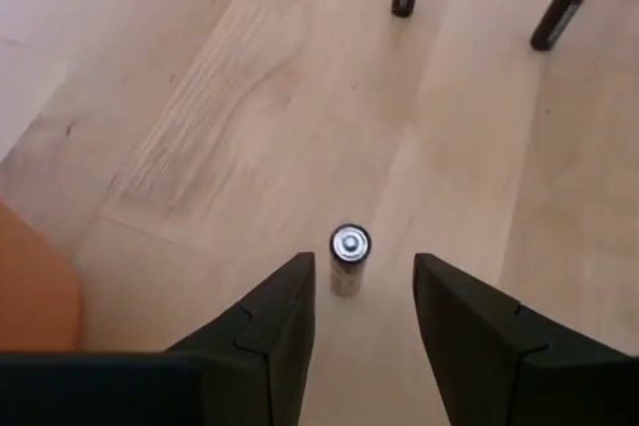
**Question:** Depth estimate for the upright silvery battery near [349, 260], please. [mm]
**Answer:** 97 millimetres

**Question:** Gripper needs to face the upright silvery battery near [349, 260]. What's the shift across and up/down (mm)?
**Answer:** 6 millimetres to the left and 10 millimetres up

